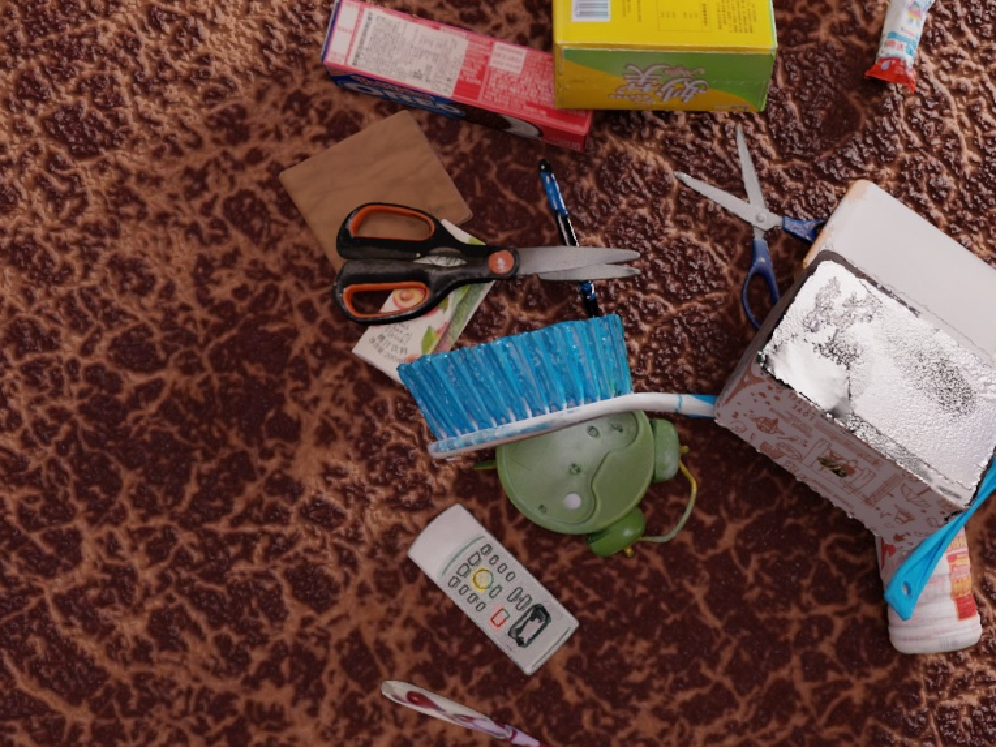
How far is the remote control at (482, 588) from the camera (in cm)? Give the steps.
Edges: (429, 523), (557, 652)
Real size parallel to the image plane ≈ 13.6 cm
Size in the image = √((557 - 429)² + (652 - 523)²) = 182 px
Focal length ≈ 1200 px
Depth = focal length · real size / size in the image = 1200 · 13.6 / 182 = 89.7 cm
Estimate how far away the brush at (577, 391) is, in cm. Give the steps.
Edges: (428, 446), (715, 400)
Real size parallel to the image plane ≈ 20.7 cm
Size in the image = √((715 - 428)² + (446 - 400)²) = 291 px
Depth = focal length · real size / size in the image = 1200 · 20.7 / 291 = 85.4 cm
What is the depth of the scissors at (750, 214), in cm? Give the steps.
Edges: (679, 170), (777, 301)
Real size parallel to the image plane ≈ 12.9 cm
Size in the image = √((777 - 679)² + (301 - 170)²) = 164 px
Depth = focal length · real size / size in the image = 1200 · 12.9 / 164 = 94.4 cm
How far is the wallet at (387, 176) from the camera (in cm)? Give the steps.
Edges: (310, 229), (441, 160)
Real size parallel to the image plane ≈ 11.4 cm
Size in the image = √((441 - 310)² + (229 - 160)²) = 148 px
Depth = focal length · real size / size in the image = 1200 · 11.4 / 148 = 92.4 cm
